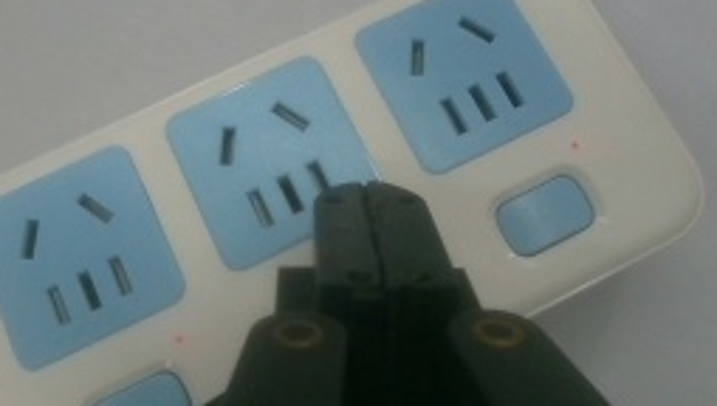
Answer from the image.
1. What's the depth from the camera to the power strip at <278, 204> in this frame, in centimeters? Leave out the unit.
11.7
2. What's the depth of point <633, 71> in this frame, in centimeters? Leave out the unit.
12.6
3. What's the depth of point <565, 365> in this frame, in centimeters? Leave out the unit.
6.8
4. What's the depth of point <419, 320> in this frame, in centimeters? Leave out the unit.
7.8
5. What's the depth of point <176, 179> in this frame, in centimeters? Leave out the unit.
11.7
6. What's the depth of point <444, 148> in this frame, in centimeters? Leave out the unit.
12.1
